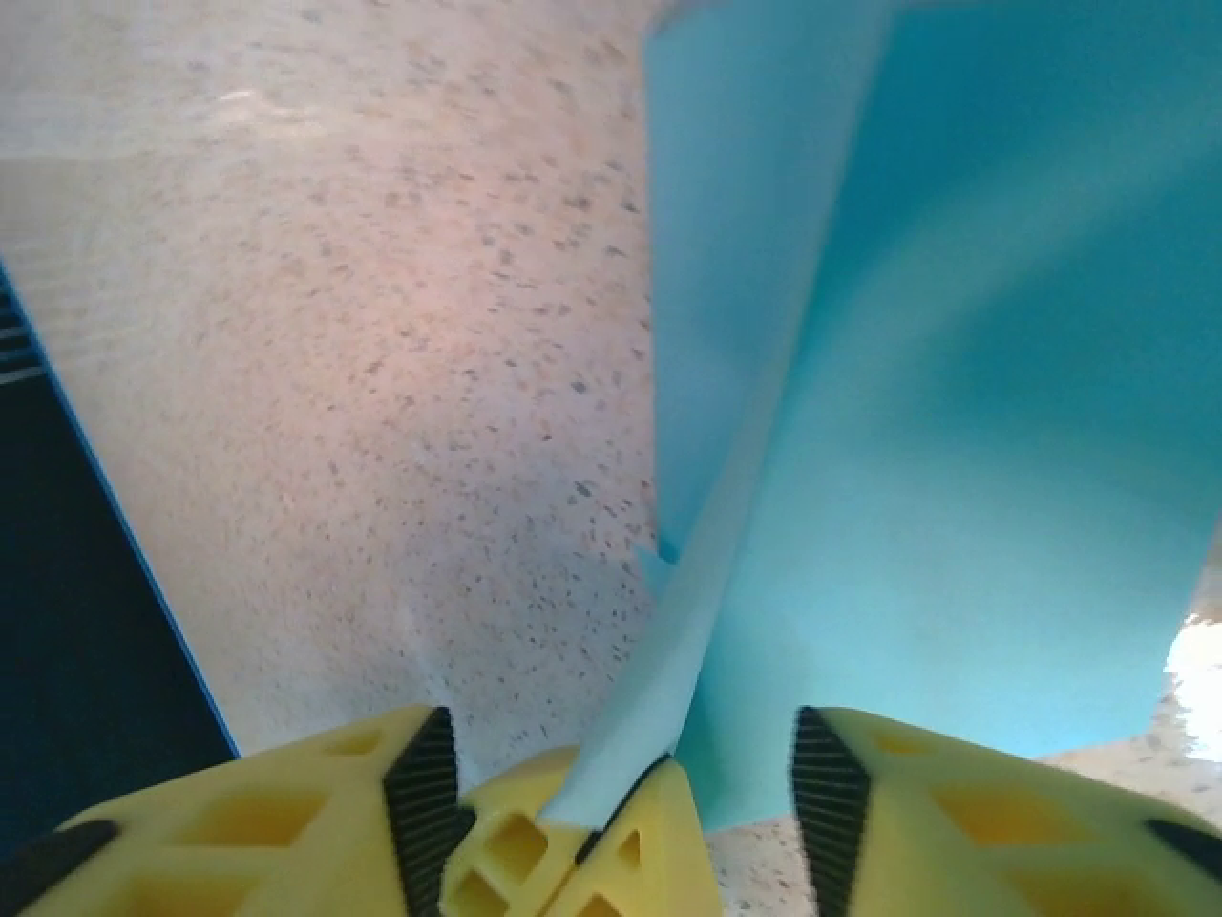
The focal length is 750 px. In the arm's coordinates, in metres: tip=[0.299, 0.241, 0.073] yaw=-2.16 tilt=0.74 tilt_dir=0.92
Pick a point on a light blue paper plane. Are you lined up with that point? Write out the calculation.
Light blue paper plane: at (974, 516)
Spot straight below the gripper: (861, 549)
Offset right in the picture ~ 0.018 m
Offset up in the picture ~ 0.013 m
Picture right, in the arm's axes = (cos(yaw), sin(yaw)) = (cos(-2.16), sin(-2.16)) = (-0.556, -0.831)
Picture up, in the arm's axes = (-sin(yaw), cos(yaw)) = (0.831, -0.556)
Move = offset right * picture right + offset up * picture up = 0.018 * (-0.556, -0.831) + 0.013 * (0.831, -0.556) = (0.001, -0.022) m
Target = tip + move = (0.299, 0.241) + (0.001, -0.022) = (0.300, 0.219) m
Length of the move = sqrt(0.001**2 + (-0.022)**2) = 0.022 m
Lined up (within 0.02 m)? 0.022 >= 0.02, so no
